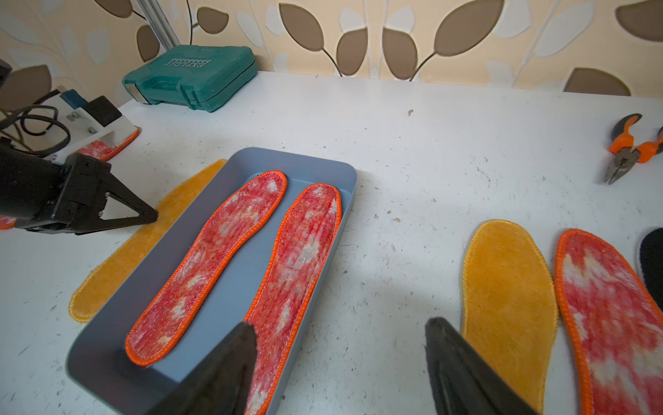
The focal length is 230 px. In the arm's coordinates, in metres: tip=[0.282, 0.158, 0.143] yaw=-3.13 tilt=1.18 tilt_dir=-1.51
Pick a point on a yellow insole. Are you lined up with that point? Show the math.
Yellow insole: at (509, 322)
Spot straight below the gripper: (356, 379)
Gap right in the picture ≈ 0.136 m
Gap up in the picture ≈ 0.038 m
Picture right, in the arm's axes = (cos(yaw), sin(yaw)) = (cos(-3.13), sin(-3.13)) = (-1.000, -0.012)
Picture up, in the arm's axes = (-sin(yaw), cos(yaw)) = (0.012, -1.000)
Move = gap right * picture right + gap up * picture up = 0.136 * (-1.000, -0.012) + 0.038 * (0.012, -1.000) = (-0.136, -0.040) m
Target = tip + move = (0.282, 0.158) + (-0.136, -0.040) = (0.146, 0.118) m
Length of the move = sqrt((-0.136)^2 + (-0.040)^2) = 0.142 m
Lined up (within 0.02 m)? 0.142 >= 0.02, so no
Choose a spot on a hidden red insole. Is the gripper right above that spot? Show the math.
Hidden red insole: at (240, 217)
Spot straight below the gripper: (356, 379)
Gap right in the picture ≈ -0.144 m
Gap up in the picture ≈ 0.162 m
Picture right, in the arm's axes = (cos(yaw), sin(yaw)) = (cos(-3.13), sin(-3.13)) = (-1.000, -0.012)
Picture up, in the arm's axes = (-sin(yaw), cos(yaw)) = (0.012, -1.000)
Move = gap right * picture right + gap up * picture up = -0.144 * (-1.000, -0.012) + 0.162 * (0.012, -1.000) = (0.146, -0.160) m
Target = tip + move = (0.282, 0.158) + (0.146, -0.160) = (0.428, -0.002) m
Length of the move = sqrt(0.146^2 + (-0.160)^2) = 0.217 m
Lined up (within 0.02 m)? 0.217 >= 0.02, so no
